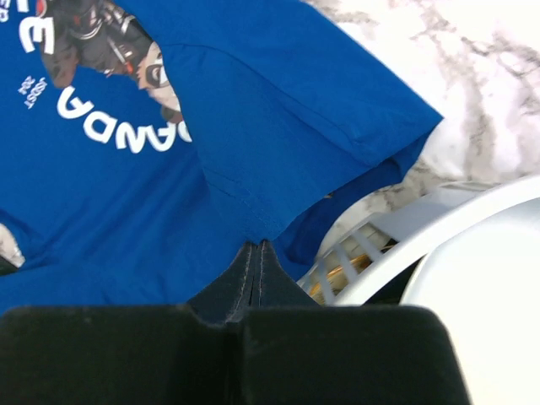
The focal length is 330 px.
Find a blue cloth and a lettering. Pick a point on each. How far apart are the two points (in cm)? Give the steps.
Blue cloth: at (124, 213), depth: about 33.5 cm
Lettering: at (42, 27), depth: about 30.3 cm
Gap in the image plane: about 18.4 cm
Depth gap = 33.5 - 30.3 = 3.2 cm
Distance = sqrt(gap in the image plane^2 + depth gap^2) = sqrt(18.4^2 + 3.2^2) = 18.7 cm
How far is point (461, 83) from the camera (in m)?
0.320
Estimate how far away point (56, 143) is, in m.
0.322
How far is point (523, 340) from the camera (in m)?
0.254
